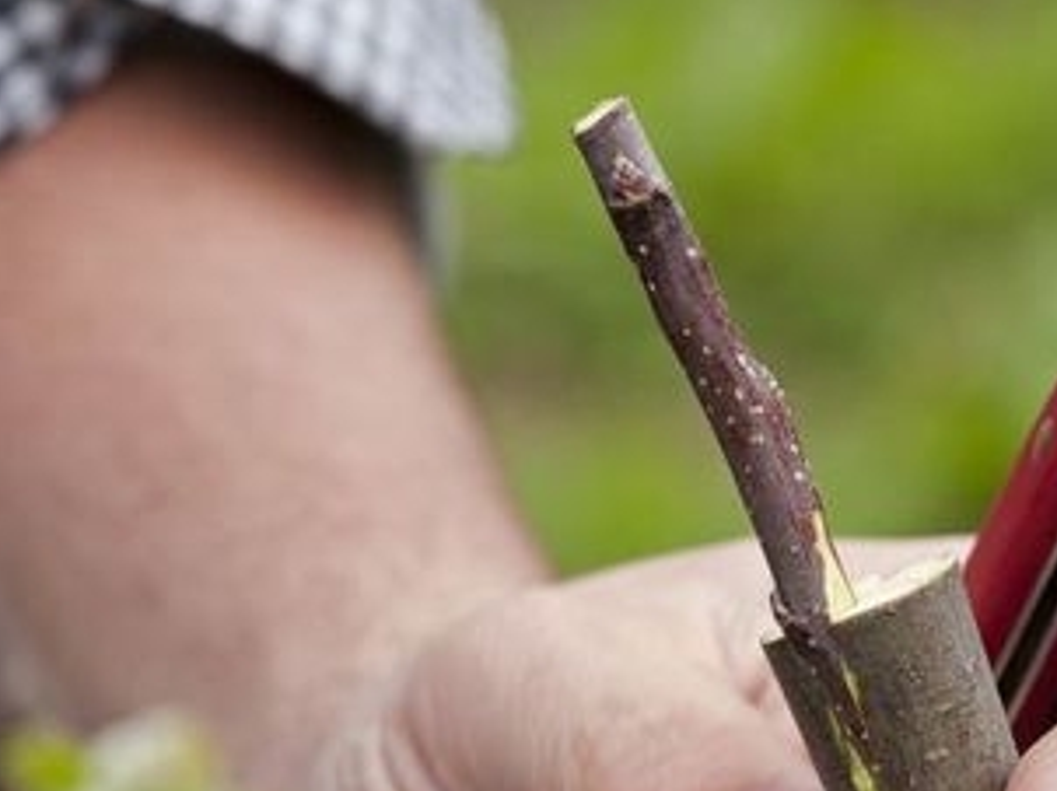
<question>Out of the surface at [334, 376] and the thin twig at [715, 362], which is closer in?</question>
<answer>thin twig at [715, 362]</answer>
<question>depth from camera for the surface at [267, 516]
Use metres.</question>
<answer>1.09</answer>
<question>Distance of the surface at [656, 698] from the lens? Use metres.</question>
<answer>0.81</answer>
<question>Estimate how far from the lens the surface at [306, 379] is. Use metres.</question>
<answer>1.09</answer>
<question>What is the distance between the surface at [267, 516] and the thin twig at [715, 362], measured point to point? Use metres.</question>
<answer>0.47</answer>
